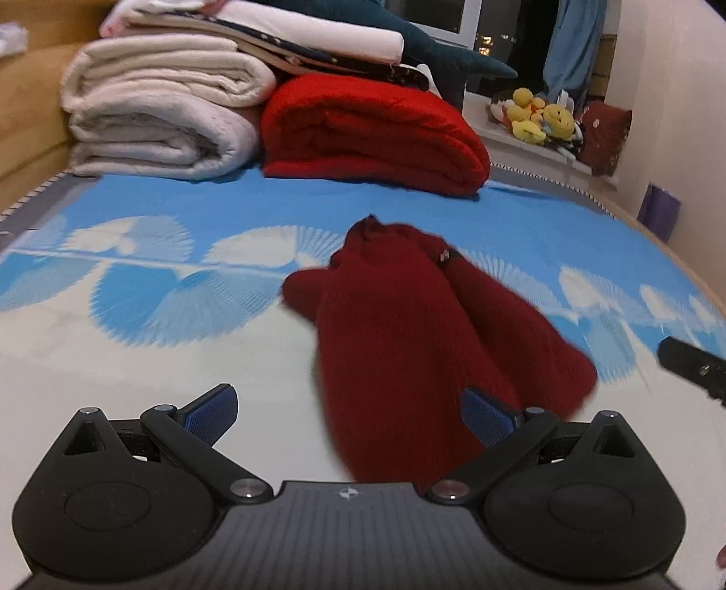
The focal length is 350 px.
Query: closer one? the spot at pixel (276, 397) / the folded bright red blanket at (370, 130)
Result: Should be the spot at pixel (276, 397).
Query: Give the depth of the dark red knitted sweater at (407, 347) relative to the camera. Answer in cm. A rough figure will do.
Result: Looks like 29 cm.
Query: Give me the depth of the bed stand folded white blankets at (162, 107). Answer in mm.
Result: About 603 mm.
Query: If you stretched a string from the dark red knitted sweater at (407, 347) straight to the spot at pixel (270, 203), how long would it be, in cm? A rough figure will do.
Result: 48 cm
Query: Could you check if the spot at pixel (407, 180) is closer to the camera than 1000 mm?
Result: Yes.
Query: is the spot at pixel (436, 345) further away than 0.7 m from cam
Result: No.
